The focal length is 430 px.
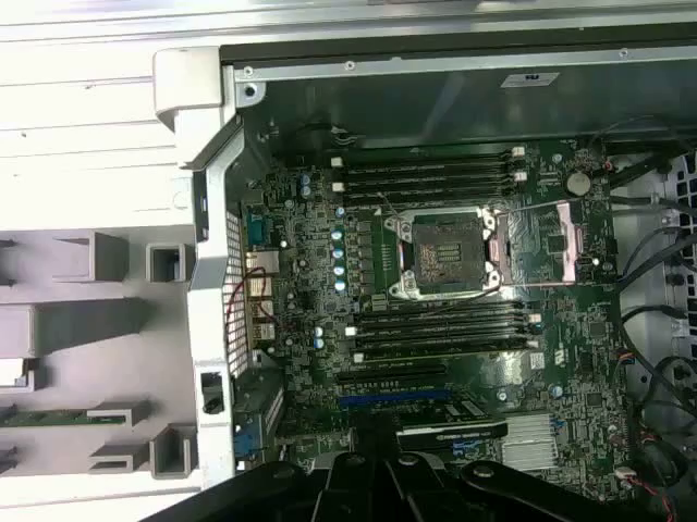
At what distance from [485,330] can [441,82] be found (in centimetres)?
20.7

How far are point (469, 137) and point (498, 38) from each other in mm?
143

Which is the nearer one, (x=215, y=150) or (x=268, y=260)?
(x=215, y=150)

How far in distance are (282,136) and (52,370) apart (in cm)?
27.7

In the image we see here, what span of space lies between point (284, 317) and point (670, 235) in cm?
34.4

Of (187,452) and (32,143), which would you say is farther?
(32,143)

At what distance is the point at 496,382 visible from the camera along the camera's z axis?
0.36 metres

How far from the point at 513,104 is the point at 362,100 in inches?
4.37

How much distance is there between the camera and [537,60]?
0.705 feet

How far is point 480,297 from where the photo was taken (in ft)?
1.18

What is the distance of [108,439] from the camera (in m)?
0.36

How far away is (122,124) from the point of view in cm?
37.7

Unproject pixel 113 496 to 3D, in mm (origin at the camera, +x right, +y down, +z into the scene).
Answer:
(-196, 193, 359)

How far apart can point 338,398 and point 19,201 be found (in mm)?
325

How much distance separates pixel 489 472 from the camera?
11.0cm

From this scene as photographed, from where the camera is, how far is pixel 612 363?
1.183 ft

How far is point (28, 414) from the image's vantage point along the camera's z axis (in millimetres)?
352

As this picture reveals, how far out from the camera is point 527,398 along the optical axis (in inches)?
14.11

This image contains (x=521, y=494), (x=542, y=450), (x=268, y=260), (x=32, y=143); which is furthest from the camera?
(x=32, y=143)

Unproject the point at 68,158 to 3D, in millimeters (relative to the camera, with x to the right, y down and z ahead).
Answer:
(-245, -96, 375)

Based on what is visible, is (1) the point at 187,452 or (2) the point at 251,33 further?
(2) the point at 251,33

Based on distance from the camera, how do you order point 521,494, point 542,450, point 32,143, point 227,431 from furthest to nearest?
1. point 32,143
2. point 542,450
3. point 227,431
4. point 521,494

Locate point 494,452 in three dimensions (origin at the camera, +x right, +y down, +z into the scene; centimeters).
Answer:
(12.3, 15.4, 35.5)
